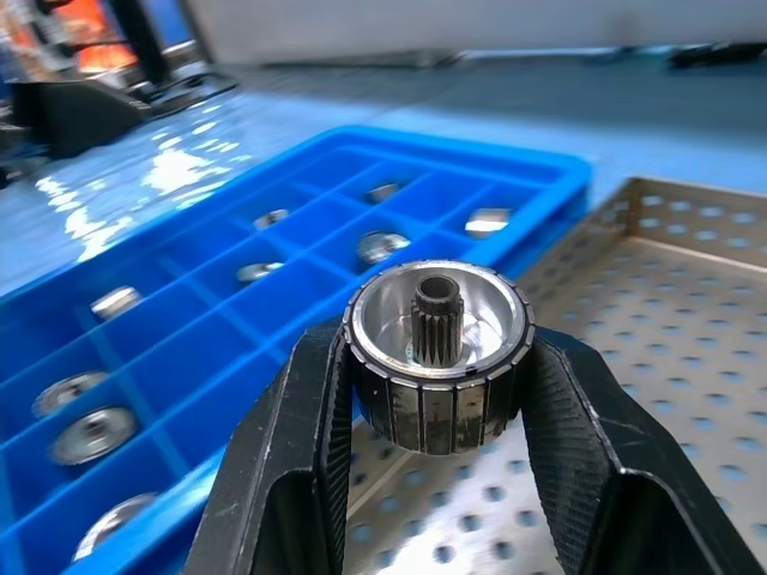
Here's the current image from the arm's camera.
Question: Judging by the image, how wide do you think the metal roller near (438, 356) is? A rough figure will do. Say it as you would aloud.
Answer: twenty-nine millimetres

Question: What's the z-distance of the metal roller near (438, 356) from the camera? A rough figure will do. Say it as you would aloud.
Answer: eighty-two millimetres

